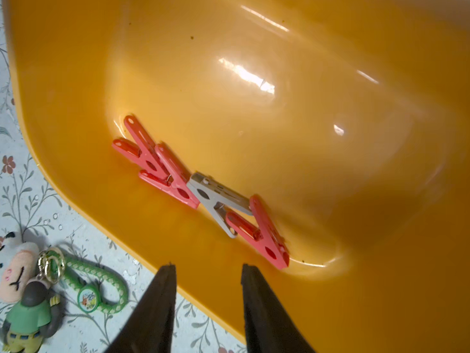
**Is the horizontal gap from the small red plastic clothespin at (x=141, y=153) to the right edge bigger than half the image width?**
yes

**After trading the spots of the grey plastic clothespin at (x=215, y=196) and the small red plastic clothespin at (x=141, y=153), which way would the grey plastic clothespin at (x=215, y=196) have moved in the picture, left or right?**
left

